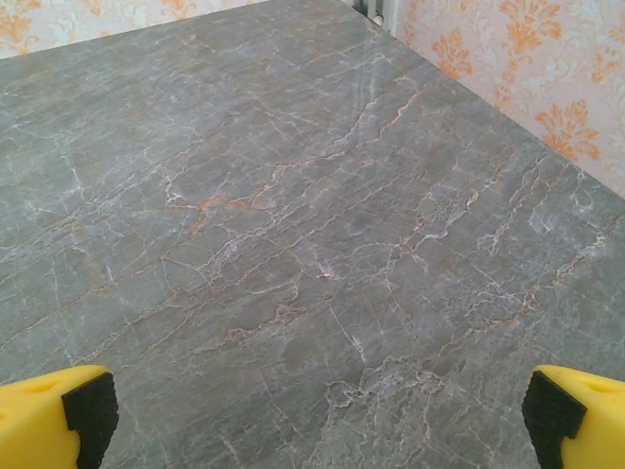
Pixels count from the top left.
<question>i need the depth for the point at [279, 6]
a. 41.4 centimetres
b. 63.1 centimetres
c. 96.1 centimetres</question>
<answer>a.</answer>
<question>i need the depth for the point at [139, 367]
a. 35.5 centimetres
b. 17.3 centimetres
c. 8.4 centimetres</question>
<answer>b.</answer>
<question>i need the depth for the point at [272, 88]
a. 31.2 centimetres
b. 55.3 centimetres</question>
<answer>a.</answer>
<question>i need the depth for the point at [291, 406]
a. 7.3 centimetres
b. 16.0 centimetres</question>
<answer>b.</answer>
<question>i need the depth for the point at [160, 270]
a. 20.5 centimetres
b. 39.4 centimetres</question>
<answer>a.</answer>
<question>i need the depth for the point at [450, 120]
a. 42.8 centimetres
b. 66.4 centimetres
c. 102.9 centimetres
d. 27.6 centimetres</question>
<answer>d.</answer>
